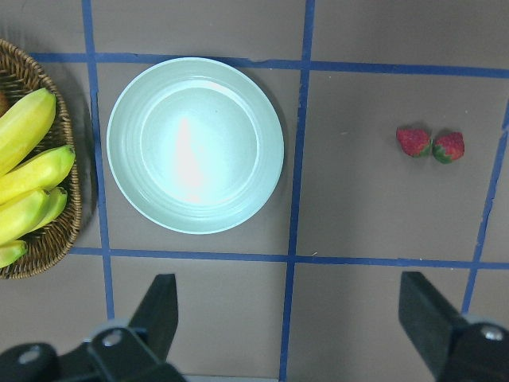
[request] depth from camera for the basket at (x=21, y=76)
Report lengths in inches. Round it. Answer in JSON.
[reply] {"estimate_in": 16}
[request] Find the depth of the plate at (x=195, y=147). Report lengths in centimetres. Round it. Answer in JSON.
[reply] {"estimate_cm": 43}
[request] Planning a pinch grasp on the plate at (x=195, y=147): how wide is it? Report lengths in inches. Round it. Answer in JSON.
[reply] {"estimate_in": 8}
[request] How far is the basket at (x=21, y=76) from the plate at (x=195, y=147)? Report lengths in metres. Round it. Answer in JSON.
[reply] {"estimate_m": 0.20}
